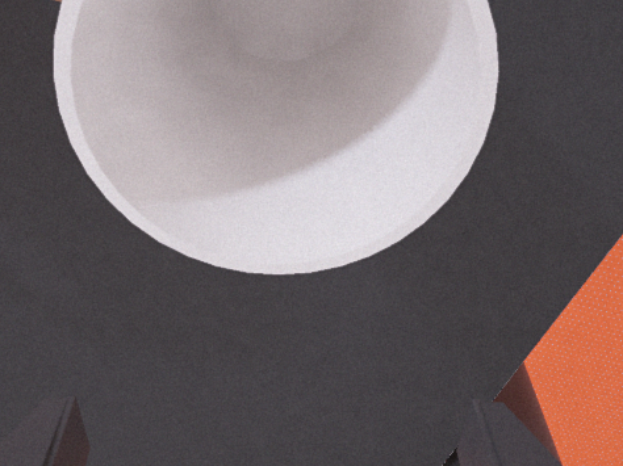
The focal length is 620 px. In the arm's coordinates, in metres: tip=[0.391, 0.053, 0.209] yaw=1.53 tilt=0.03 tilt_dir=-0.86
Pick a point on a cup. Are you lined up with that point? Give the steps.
Cup: at (276, 91)
Where the gripper would land: (284, 109)
Gap right in the picture ≈ -0.002 m
Gap up in the picture ≈ 0.017 m
Picture right, in the arm's axes = (cos(yaw), sin(yaw)) = (cos(1.53), sin(1.53)) = (0.041, 0.999)
Picture up, in the arm's axes = (-sin(yaw), cos(yaw)) = (-0.999, 0.041)
Move = gap right × picture right + gap up × picture up = -0.002 × (0.041, 0.999) + 0.017 × (-0.999, 0.041) = (-0.017, -0.001) m
Goal = tip + move = (0.391, 0.053) + (-0.017, -0.001) = (0.374, 0.052) m
Distance to move = √((-0.017)² + (-0.001)²) = 0.017 m
Lined up (within 0.02 m)? 0.017 < 0.02, so yes
